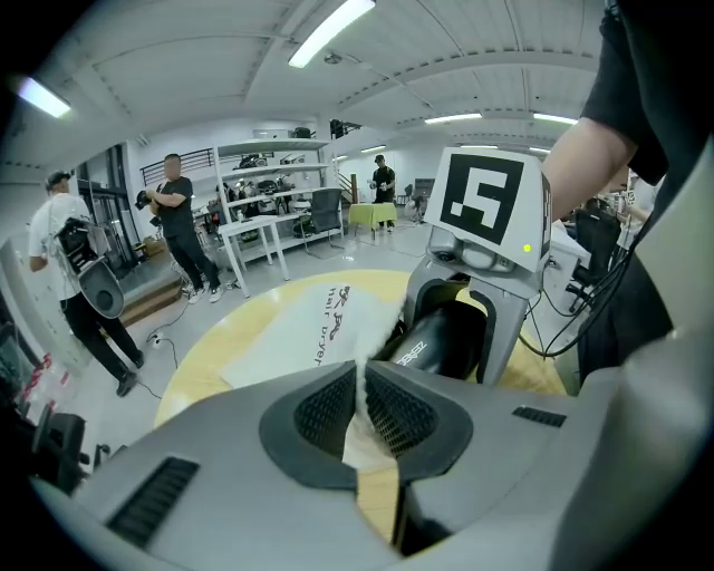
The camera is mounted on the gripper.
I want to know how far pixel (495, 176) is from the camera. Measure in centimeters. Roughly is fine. The depth is 8 cm.
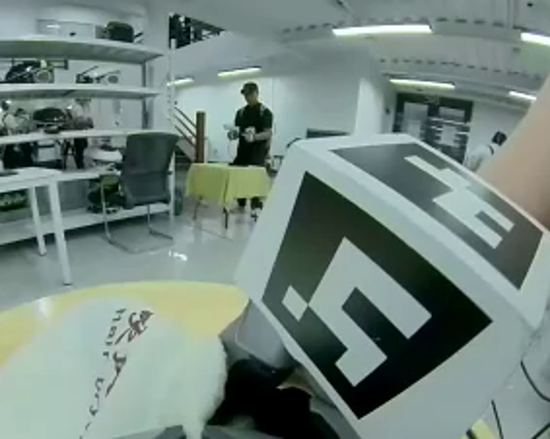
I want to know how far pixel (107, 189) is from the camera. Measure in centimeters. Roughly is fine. The depth is 260 cm.
